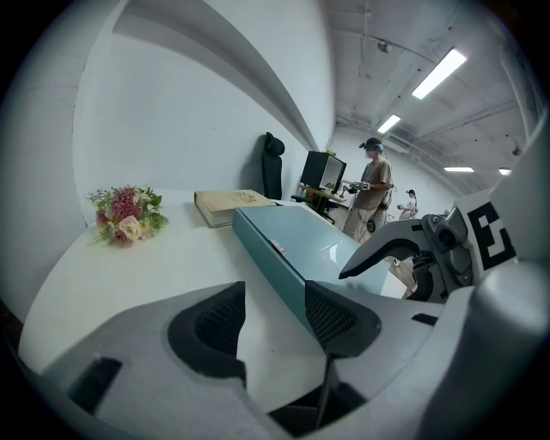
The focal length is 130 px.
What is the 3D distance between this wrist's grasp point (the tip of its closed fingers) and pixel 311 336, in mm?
115

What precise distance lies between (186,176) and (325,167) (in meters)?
1.469

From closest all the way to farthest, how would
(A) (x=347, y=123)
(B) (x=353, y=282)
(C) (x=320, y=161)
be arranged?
1. (B) (x=353, y=282)
2. (C) (x=320, y=161)
3. (A) (x=347, y=123)

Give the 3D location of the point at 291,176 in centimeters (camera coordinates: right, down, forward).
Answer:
(33.3, -74.1, 216.5)

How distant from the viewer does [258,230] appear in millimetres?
235

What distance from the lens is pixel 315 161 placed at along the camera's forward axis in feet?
5.122

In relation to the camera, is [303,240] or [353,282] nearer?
[353,282]

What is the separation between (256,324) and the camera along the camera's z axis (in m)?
0.139

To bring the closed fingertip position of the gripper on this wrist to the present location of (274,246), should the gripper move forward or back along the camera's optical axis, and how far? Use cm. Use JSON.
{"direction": "forward", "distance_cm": 9.4}

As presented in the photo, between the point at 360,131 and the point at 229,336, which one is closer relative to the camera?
the point at 229,336

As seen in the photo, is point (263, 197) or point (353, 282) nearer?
point (353, 282)

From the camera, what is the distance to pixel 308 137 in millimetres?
1886

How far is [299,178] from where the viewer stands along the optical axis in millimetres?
2658

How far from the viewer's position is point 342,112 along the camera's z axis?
2981 mm

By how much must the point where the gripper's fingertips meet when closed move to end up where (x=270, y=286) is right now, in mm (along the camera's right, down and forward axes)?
(-12, 58, 89)

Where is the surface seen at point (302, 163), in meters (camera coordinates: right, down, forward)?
(0.618, -1.133, 2.478)

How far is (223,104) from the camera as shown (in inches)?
21.15

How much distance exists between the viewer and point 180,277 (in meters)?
0.165

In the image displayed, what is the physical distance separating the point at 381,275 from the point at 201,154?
0.823 meters

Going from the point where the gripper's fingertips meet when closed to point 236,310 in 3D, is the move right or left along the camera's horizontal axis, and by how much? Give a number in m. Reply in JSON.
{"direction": "left", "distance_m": 0.033}

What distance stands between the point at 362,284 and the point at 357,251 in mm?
56

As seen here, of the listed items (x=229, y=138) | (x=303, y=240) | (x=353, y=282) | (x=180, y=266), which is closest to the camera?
(x=353, y=282)

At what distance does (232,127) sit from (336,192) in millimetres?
1631

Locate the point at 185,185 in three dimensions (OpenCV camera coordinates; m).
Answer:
(-0.446, -0.174, 0.578)

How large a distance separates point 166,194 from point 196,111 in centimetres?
41.1

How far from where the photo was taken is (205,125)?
0.524 metres

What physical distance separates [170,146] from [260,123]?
72.4 cm
